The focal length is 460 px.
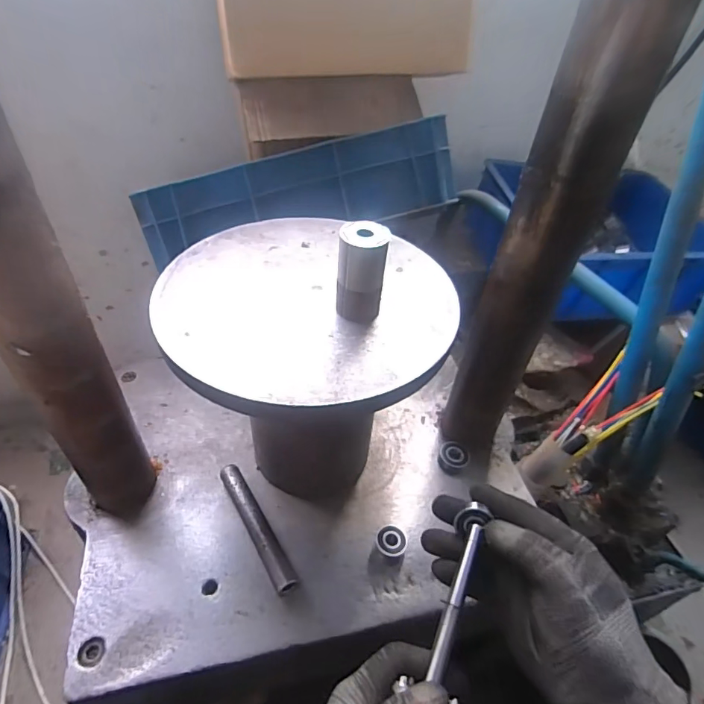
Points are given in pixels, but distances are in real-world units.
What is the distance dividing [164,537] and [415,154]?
21.27 inches

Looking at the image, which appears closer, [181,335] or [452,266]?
[181,335]

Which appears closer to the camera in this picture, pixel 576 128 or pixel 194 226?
pixel 576 128

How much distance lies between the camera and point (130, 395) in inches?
21.99

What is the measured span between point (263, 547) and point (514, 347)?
1.001ft

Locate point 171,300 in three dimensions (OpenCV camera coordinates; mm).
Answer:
(-153, -43, 383)

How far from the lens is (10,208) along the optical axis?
25.1 cm

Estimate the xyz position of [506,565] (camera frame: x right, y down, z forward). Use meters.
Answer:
(0.112, 0.156, 0.334)

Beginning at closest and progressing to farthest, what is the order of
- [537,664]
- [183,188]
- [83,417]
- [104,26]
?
1. [537,664]
2. [83,417]
3. [183,188]
4. [104,26]

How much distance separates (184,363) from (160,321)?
54mm

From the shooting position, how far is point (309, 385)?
1.065ft

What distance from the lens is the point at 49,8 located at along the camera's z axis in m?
0.615

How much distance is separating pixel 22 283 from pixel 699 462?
1224mm

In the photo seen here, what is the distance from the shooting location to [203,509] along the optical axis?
0.461 m

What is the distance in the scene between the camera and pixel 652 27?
0.274 meters

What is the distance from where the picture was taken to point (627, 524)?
0.569m

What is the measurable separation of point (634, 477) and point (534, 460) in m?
0.114

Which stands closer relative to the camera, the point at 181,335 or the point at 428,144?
the point at 181,335

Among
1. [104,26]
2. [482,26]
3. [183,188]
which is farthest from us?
[482,26]

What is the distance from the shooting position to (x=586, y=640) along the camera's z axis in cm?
27.0

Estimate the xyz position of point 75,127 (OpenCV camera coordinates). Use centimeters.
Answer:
(-43.4, -35.1, 71.2)

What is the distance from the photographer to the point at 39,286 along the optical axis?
28.1 cm

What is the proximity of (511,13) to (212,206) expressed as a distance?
0.580 meters
